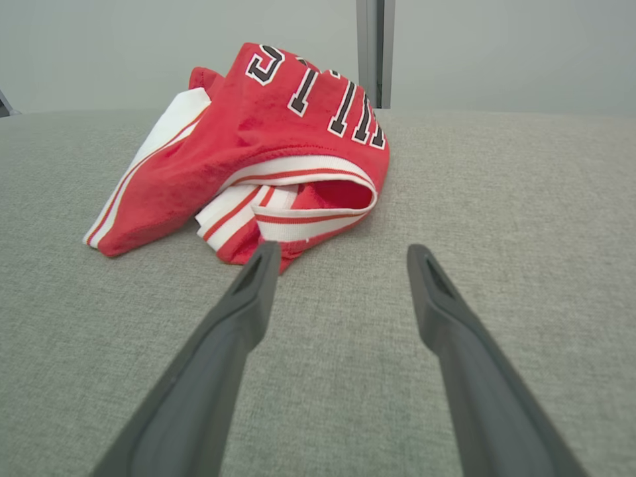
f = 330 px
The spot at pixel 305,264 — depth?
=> The depth is 18.2cm.
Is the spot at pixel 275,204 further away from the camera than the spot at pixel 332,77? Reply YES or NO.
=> NO.
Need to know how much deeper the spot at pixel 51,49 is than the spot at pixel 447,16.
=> The spot at pixel 51,49 is farther by 24.7cm.
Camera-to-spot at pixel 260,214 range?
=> Estimated at 17.3cm.
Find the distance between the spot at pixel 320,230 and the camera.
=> 18.2cm from the camera.
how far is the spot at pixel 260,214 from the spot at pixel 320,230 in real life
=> ~3.4cm
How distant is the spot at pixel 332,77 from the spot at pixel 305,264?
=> I'd say 14.4cm.
